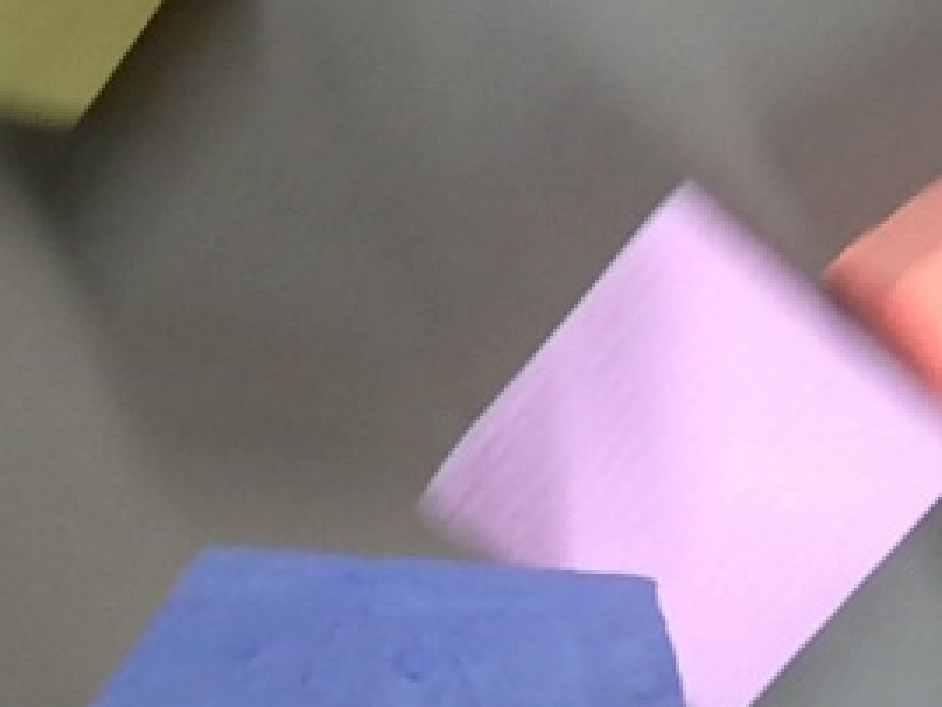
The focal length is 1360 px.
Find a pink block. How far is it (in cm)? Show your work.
Pixel: (705, 439)
Opposite edges: (549, 340), (846, 595)
Size in pixels = sqrt((846 - 549)**2 + (595 - 340)**2) = 391 px
Physical size ~ 5.9 cm
Depth = focal length * physical size / size in pixels = 1360 * 5.9 / 391 = 20.5 cm
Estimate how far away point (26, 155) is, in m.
0.271
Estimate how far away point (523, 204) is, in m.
0.263
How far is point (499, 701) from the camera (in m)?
0.133
